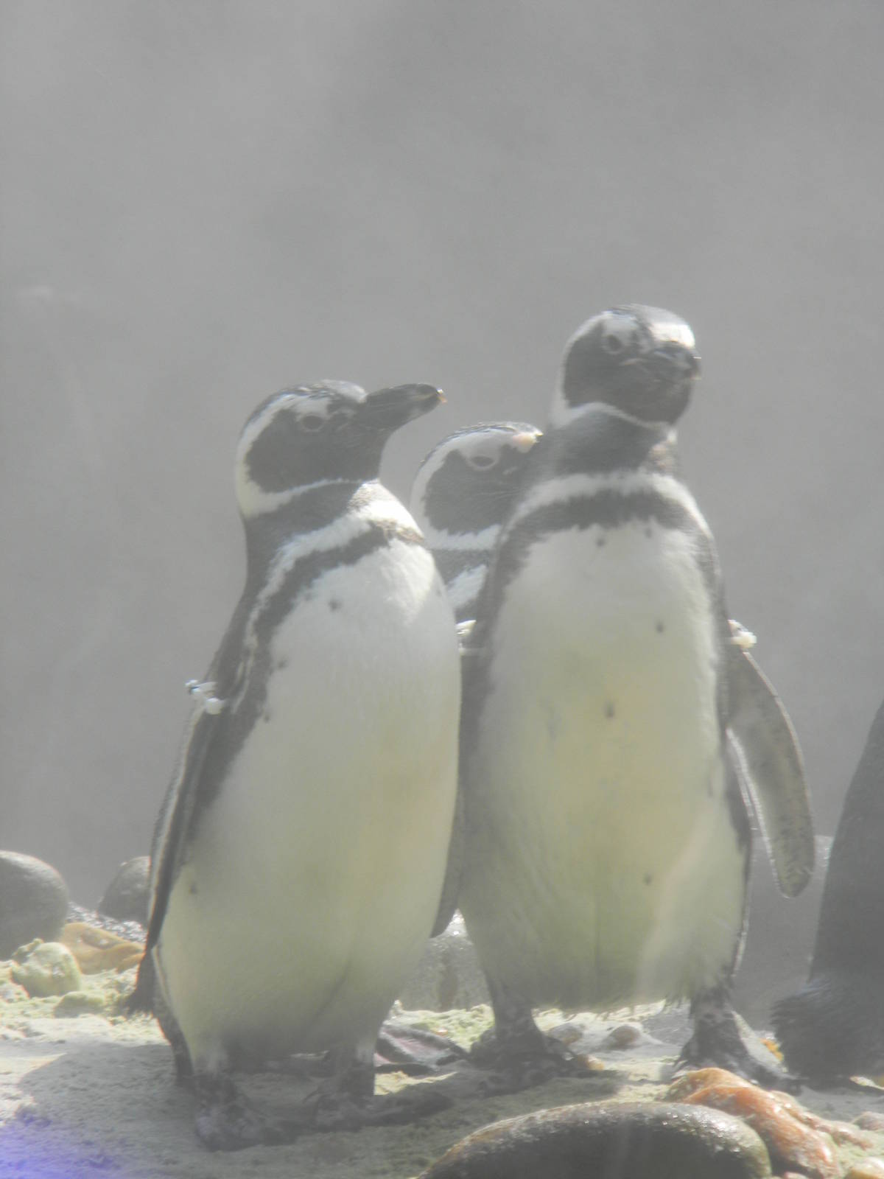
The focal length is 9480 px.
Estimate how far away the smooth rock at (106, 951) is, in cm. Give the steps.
Edges: (61, 932), (139, 963)
Actual span ≈ 6.8 cm
Span in the image = √((139 − 61)² + (963 − 932)²) = 84 px
Depth = focal length × actual span / span in the image = 9480 × 6.8 / 84 = 767.4 cm
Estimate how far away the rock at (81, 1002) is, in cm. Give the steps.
Edges: (54, 1008), (108, 1003)
Actual span ≈ 4.4 cm
Span in the image = √((108 − 54)² + (1008 − 1003)²) = 54 px
Depth = focal length × actual span / span in the image = 9480 × 4.4 / 54 = 772.4 cm
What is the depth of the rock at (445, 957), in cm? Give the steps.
Edges: (457, 914), (456, 1009)
Actual span ≈ 7.6 cm
Span in the image = √((457 − 456)² + (1009 − 914)²) = 95 px
Depth = focal length × actual span / span in the image = 9480 × 7.6 / 95 = 758.4 cm
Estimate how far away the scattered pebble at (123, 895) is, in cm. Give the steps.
Edges: (142, 856), (142, 926)
Actual span ≈ 5.8 cm
Span in the image = 926 − 856 = 70 px
Depth = focal length × actual span / span in the image = 9480 × 5.8 / 70 = 785.5 cm
